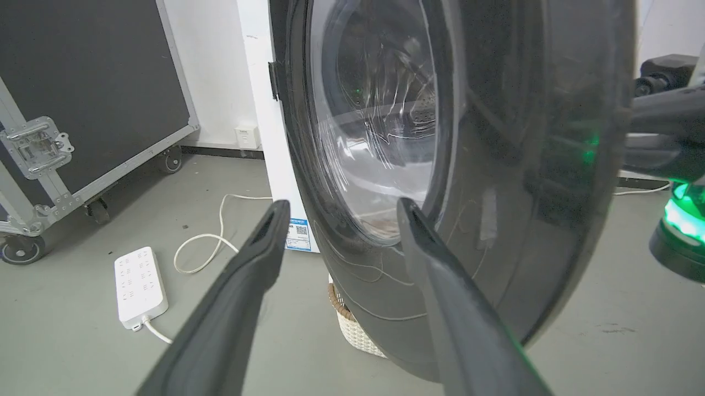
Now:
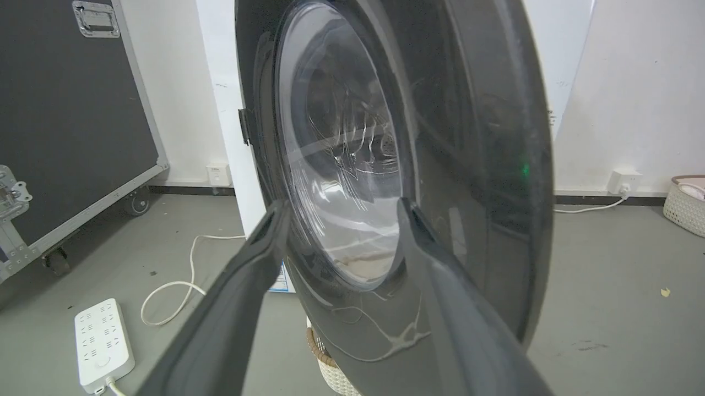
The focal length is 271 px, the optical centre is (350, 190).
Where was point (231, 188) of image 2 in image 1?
[259, 151]
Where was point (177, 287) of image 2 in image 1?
[207, 239]
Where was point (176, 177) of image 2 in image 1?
[206, 138]
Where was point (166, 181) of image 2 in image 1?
[197, 142]
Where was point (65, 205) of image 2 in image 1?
[104, 159]
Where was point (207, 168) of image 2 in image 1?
[236, 130]
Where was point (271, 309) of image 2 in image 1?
[293, 267]
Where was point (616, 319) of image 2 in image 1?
[647, 305]
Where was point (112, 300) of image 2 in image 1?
[148, 248]
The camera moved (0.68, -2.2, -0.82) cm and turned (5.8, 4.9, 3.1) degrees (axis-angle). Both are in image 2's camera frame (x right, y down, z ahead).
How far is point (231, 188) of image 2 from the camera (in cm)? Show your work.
Same point in image 1: (259, 151)
Lens distortion: small
With the camera's turn undone = (259, 151) rotated by (-5.8, -4.9, -3.1) degrees = (232, 184)
Disparity in y = 184 - 188 = -4 px, too small to triangulate
Depth ≈ 121.2 cm
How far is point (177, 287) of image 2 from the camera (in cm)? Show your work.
Same point in image 1: (207, 239)
Lens distortion: small
With the camera's turn undone = (207, 239) rotated by (-5.8, -4.9, -3.1) degrees = (175, 280)
Disparity in y = 280 - 287 = -7 px, too small to triangulate
Depth ≈ 76.1 cm
